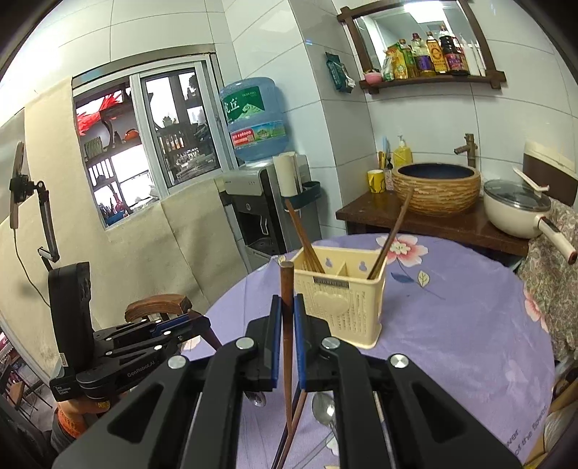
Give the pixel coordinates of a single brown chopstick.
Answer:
(287,325)

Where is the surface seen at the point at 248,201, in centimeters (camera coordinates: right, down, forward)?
(-18.3, -19.7, 98.4)

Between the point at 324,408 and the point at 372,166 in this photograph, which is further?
the point at 372,166

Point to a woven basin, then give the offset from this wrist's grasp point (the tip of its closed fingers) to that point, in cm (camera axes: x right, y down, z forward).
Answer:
(437, 189), offset (48.6, -21.6, 46.0)

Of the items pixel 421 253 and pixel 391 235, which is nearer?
pixel 391 235

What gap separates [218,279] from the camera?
1185 mm

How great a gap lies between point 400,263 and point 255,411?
45.7 centimetres

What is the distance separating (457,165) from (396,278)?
709 mm

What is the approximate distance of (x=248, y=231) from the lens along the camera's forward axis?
3.840 ft

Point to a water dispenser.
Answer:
[253,202]

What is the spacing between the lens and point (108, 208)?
84.0 centimetres

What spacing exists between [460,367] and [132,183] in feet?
4.444

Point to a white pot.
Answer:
(517, 209)

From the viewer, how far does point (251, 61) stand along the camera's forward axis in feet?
2.872

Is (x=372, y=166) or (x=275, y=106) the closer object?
(x=275, y=106)

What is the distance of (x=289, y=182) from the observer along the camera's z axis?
845 mm

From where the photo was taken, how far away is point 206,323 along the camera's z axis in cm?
20.5

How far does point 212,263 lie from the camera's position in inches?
44.93

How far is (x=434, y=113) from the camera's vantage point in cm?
74.9

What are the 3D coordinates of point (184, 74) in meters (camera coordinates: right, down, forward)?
(-0.568, -0.926, 0.841)

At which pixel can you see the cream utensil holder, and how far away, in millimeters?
(340, 301), 307 millimeters

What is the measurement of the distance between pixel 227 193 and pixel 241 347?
1090mm
